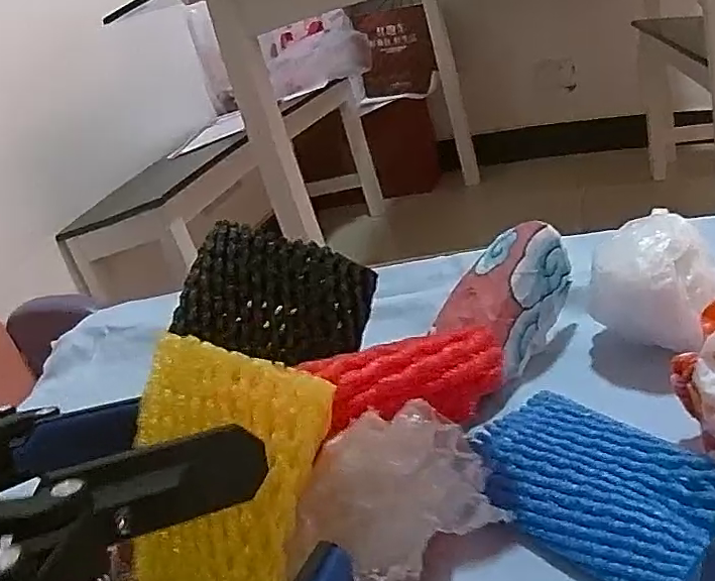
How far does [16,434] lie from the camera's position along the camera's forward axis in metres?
0.163

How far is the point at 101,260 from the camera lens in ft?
3.999

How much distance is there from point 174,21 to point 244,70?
0.897m

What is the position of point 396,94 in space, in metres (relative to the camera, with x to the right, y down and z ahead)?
(0.093, -0.590, 1.814)

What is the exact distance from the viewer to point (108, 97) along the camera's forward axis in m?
1.309

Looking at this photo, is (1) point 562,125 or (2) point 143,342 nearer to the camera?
(2) point 143,342

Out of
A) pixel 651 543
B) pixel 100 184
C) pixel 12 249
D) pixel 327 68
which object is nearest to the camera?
pixel 651 543

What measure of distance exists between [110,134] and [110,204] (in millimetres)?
221

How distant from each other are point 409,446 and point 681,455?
8.5cm

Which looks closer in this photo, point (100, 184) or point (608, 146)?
point (100, 184)

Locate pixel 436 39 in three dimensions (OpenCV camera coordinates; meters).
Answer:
(0.186, -0.721, 1.677)

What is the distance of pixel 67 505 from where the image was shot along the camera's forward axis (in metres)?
0.105

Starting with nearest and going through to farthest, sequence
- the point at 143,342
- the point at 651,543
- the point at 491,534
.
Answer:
the point at 651,543
the point at 491,534
the point at 143,342

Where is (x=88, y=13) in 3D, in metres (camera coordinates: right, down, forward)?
(-0.652, -0.638, 1.235)

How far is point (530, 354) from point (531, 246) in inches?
1.84

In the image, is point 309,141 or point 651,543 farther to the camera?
point 309,141

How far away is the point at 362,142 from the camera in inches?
70.98

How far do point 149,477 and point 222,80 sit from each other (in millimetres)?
1693

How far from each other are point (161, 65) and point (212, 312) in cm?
144.5

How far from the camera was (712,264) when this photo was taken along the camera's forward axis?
219mm

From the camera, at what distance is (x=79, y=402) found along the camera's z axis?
384 millimetres

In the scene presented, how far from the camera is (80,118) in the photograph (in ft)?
4.044

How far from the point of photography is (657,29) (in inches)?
46.81
